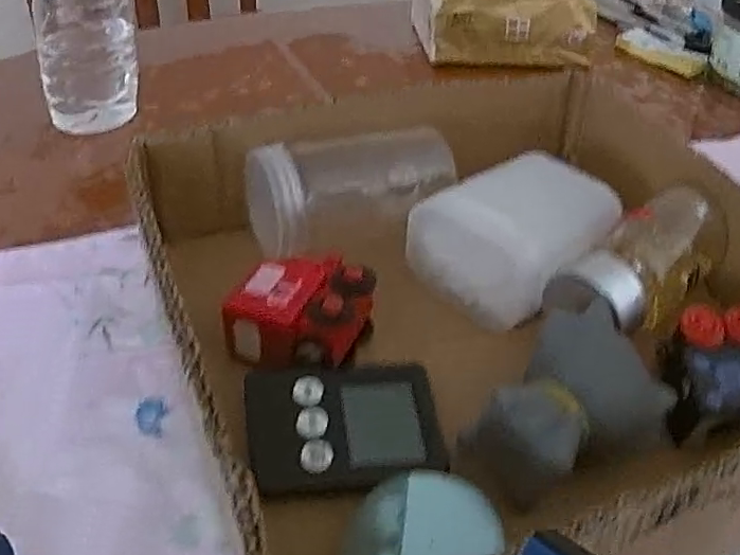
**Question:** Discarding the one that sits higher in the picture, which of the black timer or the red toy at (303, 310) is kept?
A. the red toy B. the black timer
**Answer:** B.

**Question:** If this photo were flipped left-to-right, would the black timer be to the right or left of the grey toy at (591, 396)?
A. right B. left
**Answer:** A.

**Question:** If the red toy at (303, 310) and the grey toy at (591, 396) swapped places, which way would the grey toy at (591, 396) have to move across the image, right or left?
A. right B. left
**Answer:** B.

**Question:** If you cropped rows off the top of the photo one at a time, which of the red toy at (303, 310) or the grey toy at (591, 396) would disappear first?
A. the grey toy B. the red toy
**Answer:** B.

